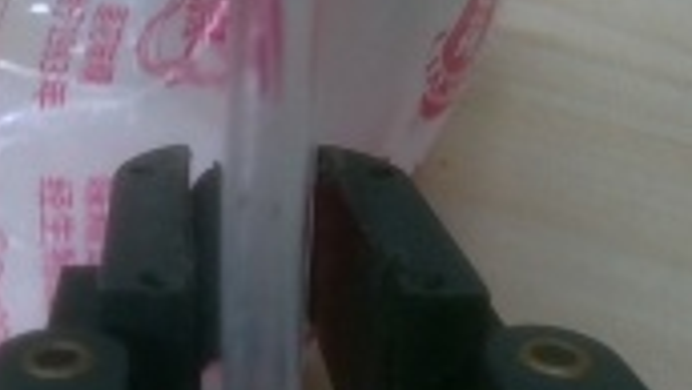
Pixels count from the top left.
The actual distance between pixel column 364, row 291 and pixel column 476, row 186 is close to 73mm.
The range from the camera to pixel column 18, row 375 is 66mm.
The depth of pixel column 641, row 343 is 136mm.
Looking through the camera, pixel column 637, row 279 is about 141mm away.
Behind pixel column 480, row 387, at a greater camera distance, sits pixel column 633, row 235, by 72mm.
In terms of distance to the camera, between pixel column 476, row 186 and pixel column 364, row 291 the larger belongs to pixel column 476, row 186.
